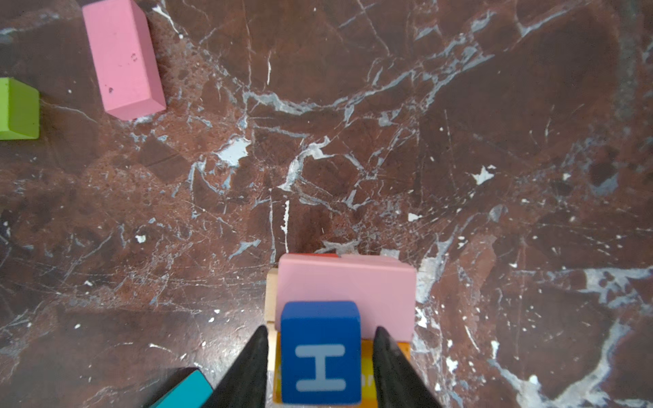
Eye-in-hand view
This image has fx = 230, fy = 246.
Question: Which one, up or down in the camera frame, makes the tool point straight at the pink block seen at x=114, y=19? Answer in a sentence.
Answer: Pointing the TCP at the pink block seen at x=114, y=19 means moving it in the image up.

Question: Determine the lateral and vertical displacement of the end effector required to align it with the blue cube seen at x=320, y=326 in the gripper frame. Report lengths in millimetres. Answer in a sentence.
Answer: The lateral and vertical move bringing the gripper in line with the blue cube seen at x=320, y=326 is 2 millimetres right and 12 millimetres up.

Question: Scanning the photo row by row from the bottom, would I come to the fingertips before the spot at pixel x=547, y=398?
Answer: No.

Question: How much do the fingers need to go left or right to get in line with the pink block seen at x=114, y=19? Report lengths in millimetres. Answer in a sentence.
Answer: The left/right gap between the gripper fingers and the pink block seen at x=114, y=19 measures 117 millimetres left.

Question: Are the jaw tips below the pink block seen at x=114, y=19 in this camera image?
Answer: Yes.

